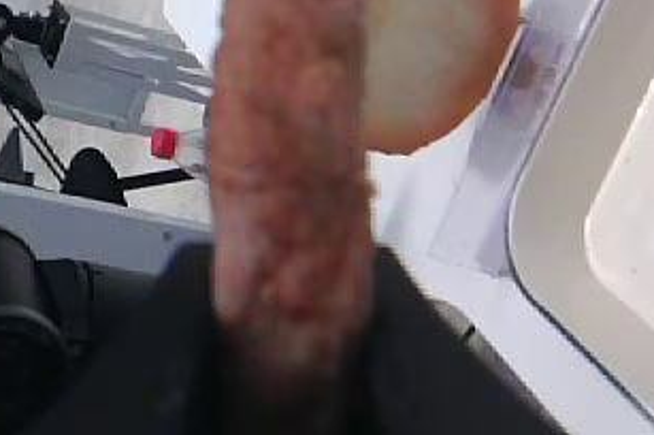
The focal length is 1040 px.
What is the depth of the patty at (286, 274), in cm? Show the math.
True size ≈ 1.5 cm
Edge pixels: (211, 274), (373, 275)
Apparent size = √((373 − 211)² + (275 − 274)²) = 162 px
Distance from the camera = focal length × true size ÷ apparent size = 1040 × 1.5 ÷ 162 = 9.6 cm
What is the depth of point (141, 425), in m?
0.080
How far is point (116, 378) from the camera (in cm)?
8.7
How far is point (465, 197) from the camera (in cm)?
39.6
